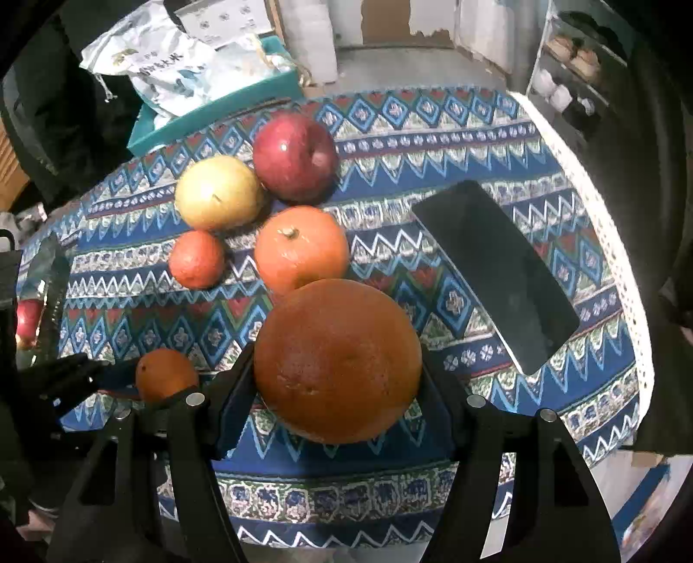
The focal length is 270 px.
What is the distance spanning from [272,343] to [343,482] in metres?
0.104

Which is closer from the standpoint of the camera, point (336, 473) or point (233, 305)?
point (336, 473)

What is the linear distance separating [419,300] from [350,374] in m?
0.117

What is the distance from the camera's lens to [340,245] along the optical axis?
0.163 metres

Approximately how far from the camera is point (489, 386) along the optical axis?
14.6 centimetres

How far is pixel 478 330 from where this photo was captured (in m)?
0.165

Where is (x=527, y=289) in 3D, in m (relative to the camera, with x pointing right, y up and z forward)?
(0.141, -0.006, 0.160)

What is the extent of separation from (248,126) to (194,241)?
158mm

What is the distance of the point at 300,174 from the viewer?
0.182 meters

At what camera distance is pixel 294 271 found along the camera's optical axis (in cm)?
15.4

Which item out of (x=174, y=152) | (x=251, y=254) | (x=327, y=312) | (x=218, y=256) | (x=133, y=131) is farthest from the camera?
(x=133, y=131)

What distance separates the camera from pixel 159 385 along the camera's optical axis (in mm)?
130

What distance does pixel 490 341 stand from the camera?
0.160m

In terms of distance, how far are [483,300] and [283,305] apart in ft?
0.453

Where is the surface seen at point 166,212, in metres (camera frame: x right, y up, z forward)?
(-0.181, 0.073, 0.239)

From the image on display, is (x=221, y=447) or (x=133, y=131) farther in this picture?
(x=133, y=131)

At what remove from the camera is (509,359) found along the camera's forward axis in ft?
0.495

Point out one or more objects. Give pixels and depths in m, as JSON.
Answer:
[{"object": "dark phone", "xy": [496, 270], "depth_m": 0.170}, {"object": "red apple", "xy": [296, 156], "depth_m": 0.174}, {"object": "small mandarin", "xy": [196, 258], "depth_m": 0.175}, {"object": "yellow pear-like fruit", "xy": [217, 198], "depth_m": 0.175}, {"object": "teal tray", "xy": [216, 110], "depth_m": 0.362}, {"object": "large orange", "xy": [337, 360], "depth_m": 0.080}]
